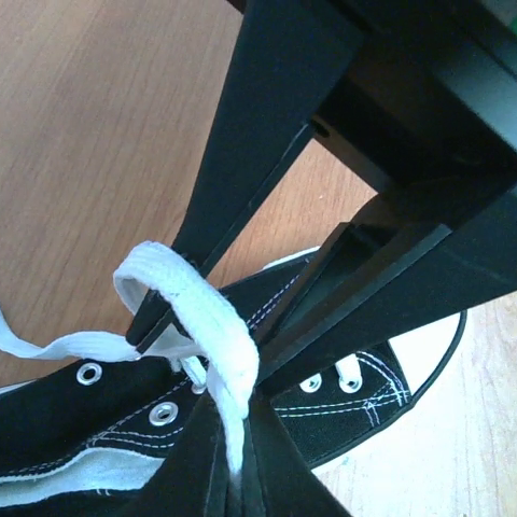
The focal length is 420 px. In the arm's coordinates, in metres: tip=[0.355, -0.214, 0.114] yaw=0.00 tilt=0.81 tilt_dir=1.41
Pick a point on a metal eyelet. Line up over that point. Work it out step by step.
Metal eyelet: pixel (165, 411)
Where the gripper would land: (234, 412)
Gap right in the image ≈ -0.015 m
Gap up in the image ≈ 0.001 m
Image right, in the arm's axes = (cos(yaw), sin(yaw)) = (cos(0.00), sin(0.00)) = (1.000, 0.000)
Image up, in the arm's axes = (-sin(yaw), cos(yaw)) = (0.000, 1.000)
Move = gap right × image right + gap up × image up = -0.015 × (1.000, 0.000) + 0.001 × (0.000, 1.000) = (-0.015, 0.001) m
New position = tip + move = (0.355, -0.214) + (-0.015, 0.001) = (0.340, -0.213) m
Distance to move = √((-0.015)² + 0.001²) = 0.015 m
Lined up to begin with (within 0.02 m)? 0.015 < 0.02, so yes
